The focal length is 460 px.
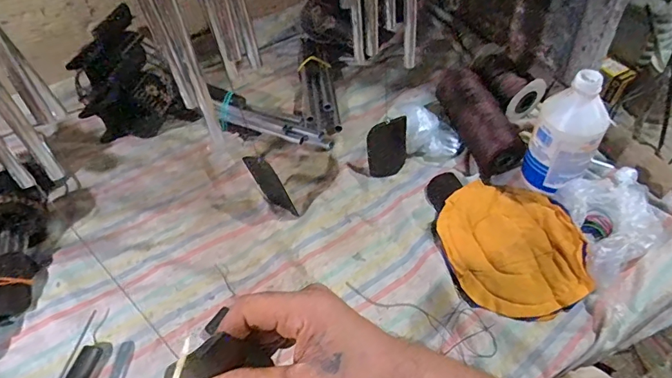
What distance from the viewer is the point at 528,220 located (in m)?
0.523

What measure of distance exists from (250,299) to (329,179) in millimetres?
316

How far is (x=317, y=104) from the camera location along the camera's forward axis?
67.1 centimetres

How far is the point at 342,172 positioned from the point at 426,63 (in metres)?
0.266

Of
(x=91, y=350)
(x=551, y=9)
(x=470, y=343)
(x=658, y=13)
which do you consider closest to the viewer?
(x=470, y=343)

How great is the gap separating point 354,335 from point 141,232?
0.386 metres

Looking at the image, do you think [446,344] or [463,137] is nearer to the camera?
[446,344]

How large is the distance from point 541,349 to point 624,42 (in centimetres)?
75.9

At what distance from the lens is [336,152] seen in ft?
2.014

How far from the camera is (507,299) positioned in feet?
1.531

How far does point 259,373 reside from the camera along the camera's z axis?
0.282 m

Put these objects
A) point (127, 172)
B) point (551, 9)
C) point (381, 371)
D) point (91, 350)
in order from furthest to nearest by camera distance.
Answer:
1. point (127, 172)
2. point (551, 9)
3. point (91, 350)
4. point (381, 371)

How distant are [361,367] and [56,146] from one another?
0.611 m

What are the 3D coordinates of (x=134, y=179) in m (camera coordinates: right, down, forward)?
(-0.274, -0.013, 0.642)

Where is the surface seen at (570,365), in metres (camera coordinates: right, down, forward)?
(0.225, 0.169, 0.424)

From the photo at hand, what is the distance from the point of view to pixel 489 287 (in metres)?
0.474

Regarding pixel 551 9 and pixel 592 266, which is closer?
pixel 592 266

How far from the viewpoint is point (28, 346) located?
1.590 feet

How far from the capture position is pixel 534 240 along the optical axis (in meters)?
0.508

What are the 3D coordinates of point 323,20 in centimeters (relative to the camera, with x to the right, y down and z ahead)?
(-1.9, -27.8, 75.2)

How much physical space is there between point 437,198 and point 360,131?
15.9 cm

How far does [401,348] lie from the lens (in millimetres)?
297

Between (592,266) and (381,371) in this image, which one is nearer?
(381,371)
